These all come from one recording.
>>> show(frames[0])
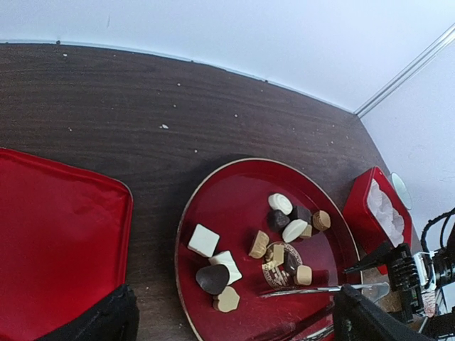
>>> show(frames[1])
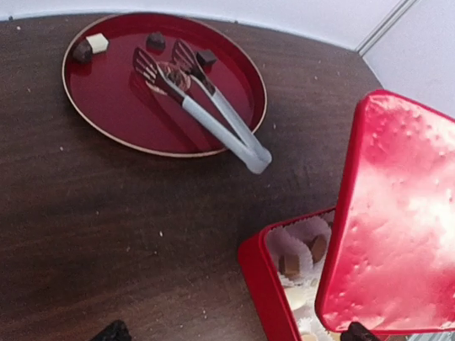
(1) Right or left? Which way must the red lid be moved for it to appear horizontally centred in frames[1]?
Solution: left
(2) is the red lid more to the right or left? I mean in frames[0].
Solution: left
